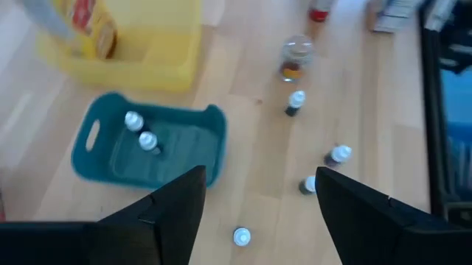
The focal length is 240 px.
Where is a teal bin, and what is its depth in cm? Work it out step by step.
Position in the image: (184, 147)
Edges: (144, 187), (154, 104)
Apparent span = √((154 − 144)² + (187 − 104)²) = 84 px
Real span ≈ 10.1 cm
Distance = focal length × real span ÷ apparent span = 240 × 10.1 ÷ 84 = 28.9 cm
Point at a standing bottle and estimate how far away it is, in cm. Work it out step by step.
Position in the image: (241, 237)
Edges: (232, 236), (251, 236)
Apparent span = 251 − 232 = 19 px
Real span ≈ 1.9 cm
Distance = focal length × real span ÷ apparent span = 240 × 1.9 ÷ 19 = 24.0 cm
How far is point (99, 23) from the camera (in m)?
0.315
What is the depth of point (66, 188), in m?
0.289
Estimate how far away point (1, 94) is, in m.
0.328
